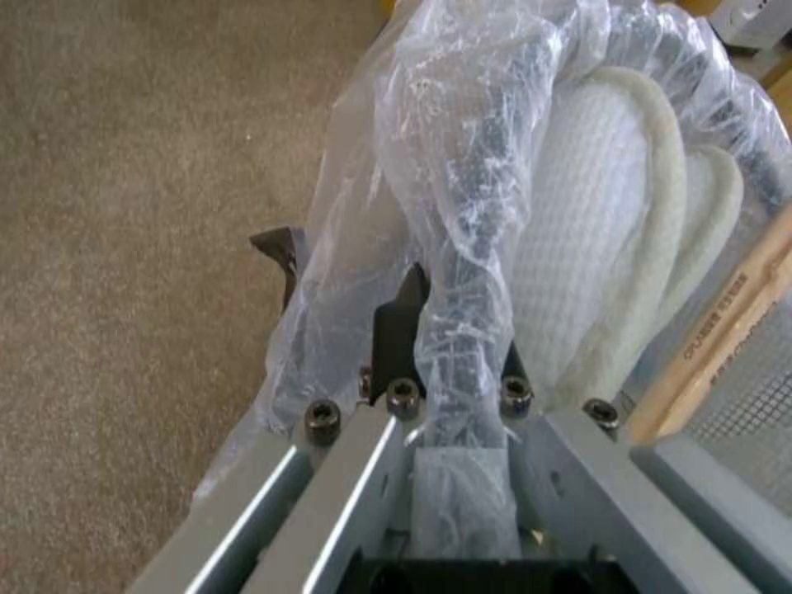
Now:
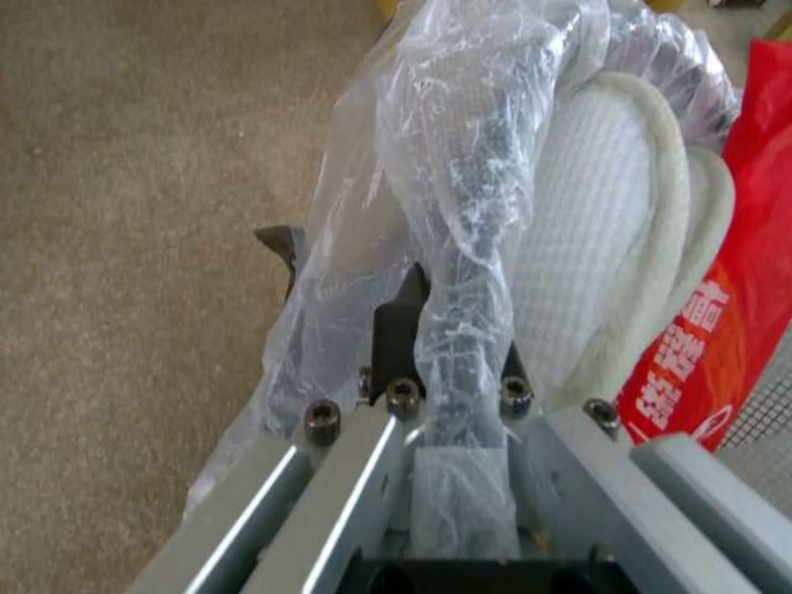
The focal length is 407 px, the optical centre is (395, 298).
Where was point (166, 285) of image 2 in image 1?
[167, 283]
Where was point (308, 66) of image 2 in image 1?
[317, 75]
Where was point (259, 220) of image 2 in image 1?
[263, 225]
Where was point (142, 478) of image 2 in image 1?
[134, 478]
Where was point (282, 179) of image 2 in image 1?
[287, 186]
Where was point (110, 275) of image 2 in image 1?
[110, 268]
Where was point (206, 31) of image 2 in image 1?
[217, 31]
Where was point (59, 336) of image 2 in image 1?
[56, 326]
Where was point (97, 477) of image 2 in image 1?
[89, 474]
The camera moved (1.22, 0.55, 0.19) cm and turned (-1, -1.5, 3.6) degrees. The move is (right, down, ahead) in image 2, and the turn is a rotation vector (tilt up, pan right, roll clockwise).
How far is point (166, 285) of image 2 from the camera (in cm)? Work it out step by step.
In image 1: (167, 283)
Lens distortion: small
Corrected for the turn = (167, 283) rotated by (1, 1.5, -3.6) degrees = (180, 290)
Shift in x = 180 - 166 = 14 px
Pixels from centre = 180 - 395 = -215 px
Depth = (focal length × move right - pixels from centre × move ahead) / shift = (407 × 1.22 - (-215) × 0.19) / 14 = (496.54 - (-40.85)) / 14 = 537.39 / 14 = 38.4 cm
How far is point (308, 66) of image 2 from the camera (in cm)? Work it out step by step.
In image 1: (317, 75)
Lens distortion: small, but non-square pixels can throw off triangulation
Depth by eye ≈ 57.1 cm
